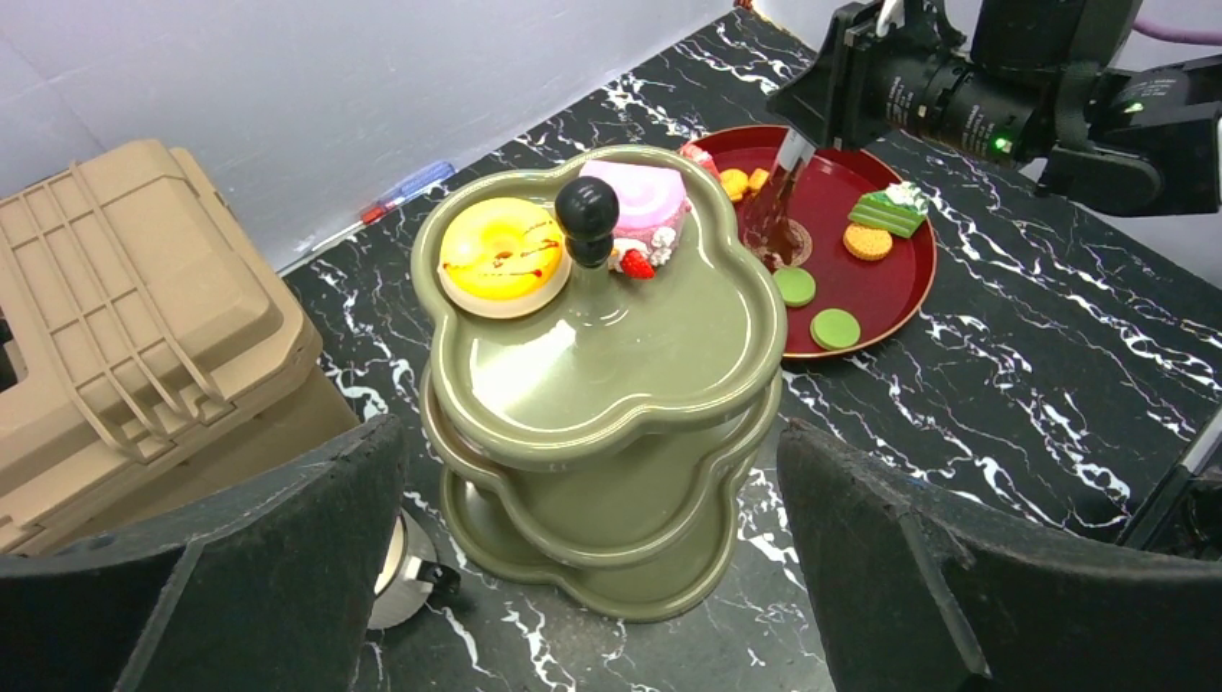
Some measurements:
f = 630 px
If I'm looking through this camera, how far away is the green cake slice @ (892, 209)?
=> 62 cm
If I'm looking through this camera, how far away is the dark-red plate?
=> 62 cm
If I'm looking through this camera, how far away is the yellow donut @ (502, 241)?
=> 32 cm
If I'm looking through this camera, how far away is the black knob @ (587, 202)?
=> 27 cm
open gripper how much for the green cake slice @ (892, 209)?
=> 5 cm
Could you tell me whether the black knob @ (587, 202) would fit into a gap 4 cm wide?
=> yes
How far is the green cake slice @ (892, 209) to the dark-red plate @ (876, 289)?
=> 8 cm
Length of the green cake slice @ (892, 209) (longest side)?
=> 7 cm
